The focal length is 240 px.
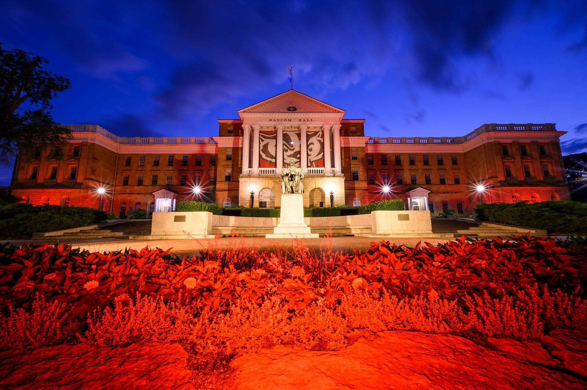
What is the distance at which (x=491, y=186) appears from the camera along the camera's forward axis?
36.0 m

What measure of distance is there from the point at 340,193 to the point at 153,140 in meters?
32.7

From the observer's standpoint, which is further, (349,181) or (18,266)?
(349,181)

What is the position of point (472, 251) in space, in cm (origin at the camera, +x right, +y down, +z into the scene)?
(263, 83, 359)

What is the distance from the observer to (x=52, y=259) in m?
3.45

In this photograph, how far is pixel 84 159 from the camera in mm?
35125

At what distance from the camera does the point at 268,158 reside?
110 ft

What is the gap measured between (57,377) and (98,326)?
1.91 ft

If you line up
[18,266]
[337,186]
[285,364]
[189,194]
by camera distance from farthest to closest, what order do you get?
[189,194], [337,186], [18,266], [285,364]

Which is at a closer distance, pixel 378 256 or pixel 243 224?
pixel 378 256

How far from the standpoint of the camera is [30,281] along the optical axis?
98.6 inches

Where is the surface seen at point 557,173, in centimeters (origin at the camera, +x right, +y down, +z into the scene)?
(3970, -322, 3678)

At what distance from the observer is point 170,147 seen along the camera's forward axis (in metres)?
40.9

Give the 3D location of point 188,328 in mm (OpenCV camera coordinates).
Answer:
(-989, 1258, 2307)

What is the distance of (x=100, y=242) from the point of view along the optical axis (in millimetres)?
10531

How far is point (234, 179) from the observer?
121 ft

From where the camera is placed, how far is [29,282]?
2.47m

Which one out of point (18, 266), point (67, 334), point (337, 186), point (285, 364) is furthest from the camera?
point (337, 186)

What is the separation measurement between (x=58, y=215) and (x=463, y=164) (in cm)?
5038

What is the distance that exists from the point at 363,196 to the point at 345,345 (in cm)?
3617

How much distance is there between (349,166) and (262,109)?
15499 mm

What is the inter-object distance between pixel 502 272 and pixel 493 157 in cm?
4341

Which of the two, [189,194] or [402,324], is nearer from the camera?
[402,324]
